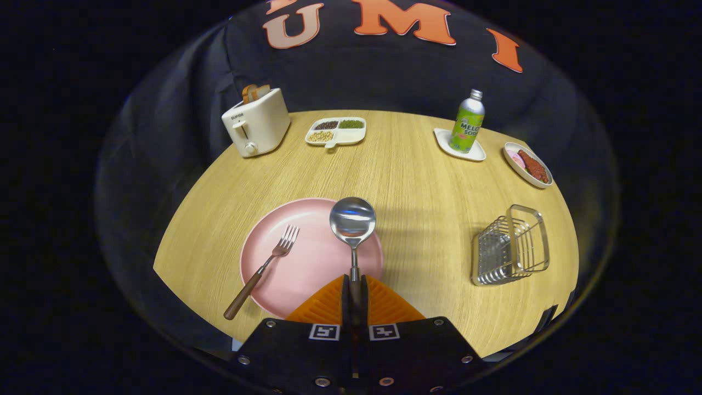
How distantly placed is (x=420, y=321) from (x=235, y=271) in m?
0.296

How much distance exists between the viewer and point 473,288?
197 millimetres

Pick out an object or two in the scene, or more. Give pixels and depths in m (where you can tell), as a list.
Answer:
- pale wood-grain round table (428, 180): 0.342 m
- chrome wire cutlery holder (510, 247)
- polished steel spoon (352, 222): 0.170 m

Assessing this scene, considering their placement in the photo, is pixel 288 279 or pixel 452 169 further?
pixel 452 169

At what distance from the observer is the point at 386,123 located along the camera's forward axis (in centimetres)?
51.6

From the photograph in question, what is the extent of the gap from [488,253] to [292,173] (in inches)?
16.06

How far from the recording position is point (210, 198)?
346 mm

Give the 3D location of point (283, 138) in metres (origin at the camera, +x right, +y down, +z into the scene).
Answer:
(-0.223, -0.235, 0.490)

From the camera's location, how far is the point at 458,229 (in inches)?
10.46

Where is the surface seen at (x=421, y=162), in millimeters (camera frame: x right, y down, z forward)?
(151, -112, 382)

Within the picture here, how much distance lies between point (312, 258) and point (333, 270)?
36mm

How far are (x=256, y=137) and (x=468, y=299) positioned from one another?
0.584 metres

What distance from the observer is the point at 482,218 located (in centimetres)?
27.3

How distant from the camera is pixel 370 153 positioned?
0.411m

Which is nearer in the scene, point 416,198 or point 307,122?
point 416,198

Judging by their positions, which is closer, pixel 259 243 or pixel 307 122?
pixel 259 243

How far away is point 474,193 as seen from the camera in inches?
12.24

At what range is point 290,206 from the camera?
27.8cm
